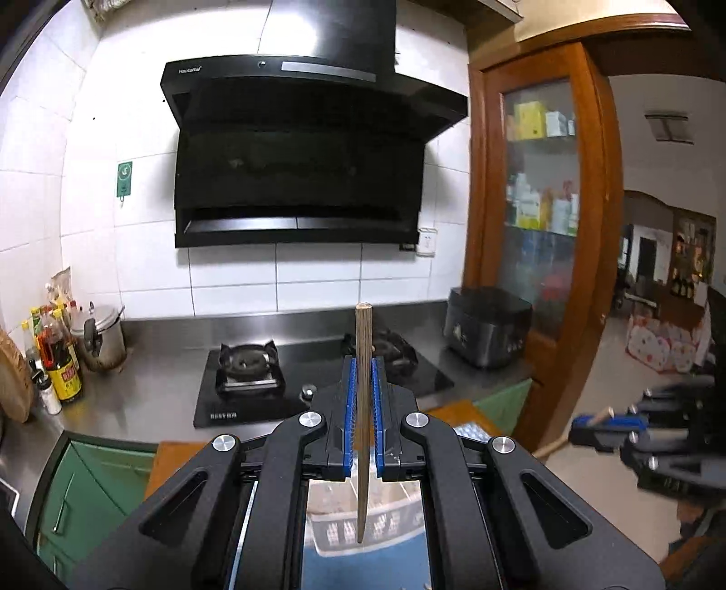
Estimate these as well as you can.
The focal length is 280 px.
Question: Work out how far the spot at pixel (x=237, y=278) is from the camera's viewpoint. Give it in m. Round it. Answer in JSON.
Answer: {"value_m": 0.94}

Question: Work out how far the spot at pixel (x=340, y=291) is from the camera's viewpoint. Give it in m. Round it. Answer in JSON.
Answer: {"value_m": 1.10}

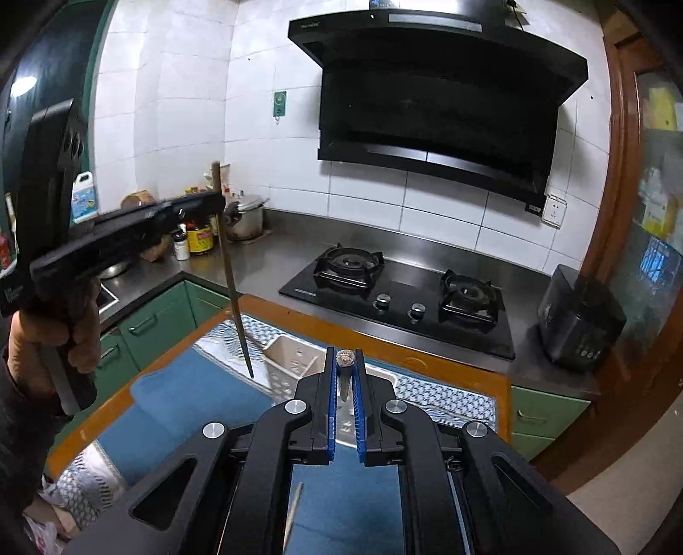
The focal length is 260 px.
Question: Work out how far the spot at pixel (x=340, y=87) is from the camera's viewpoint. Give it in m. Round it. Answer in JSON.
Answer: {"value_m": 0.77}

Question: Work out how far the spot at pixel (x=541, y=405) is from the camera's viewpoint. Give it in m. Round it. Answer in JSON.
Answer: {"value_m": 0.55}

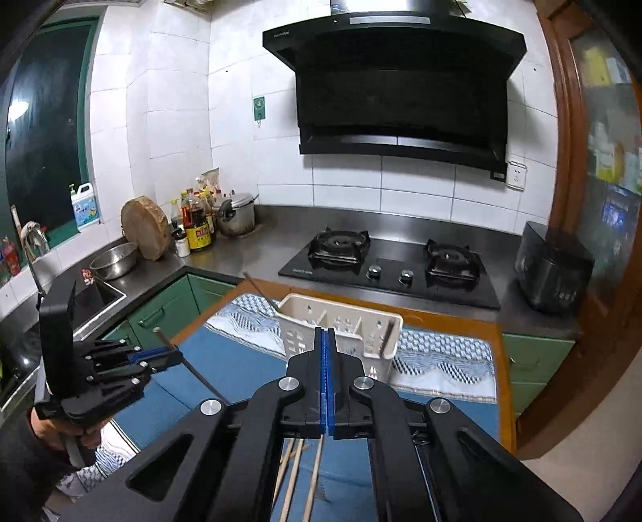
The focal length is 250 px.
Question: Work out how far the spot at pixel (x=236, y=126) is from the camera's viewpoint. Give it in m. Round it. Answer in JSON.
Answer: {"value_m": 1.12}

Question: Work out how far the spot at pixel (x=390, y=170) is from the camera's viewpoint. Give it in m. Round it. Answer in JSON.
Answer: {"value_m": 0.98}

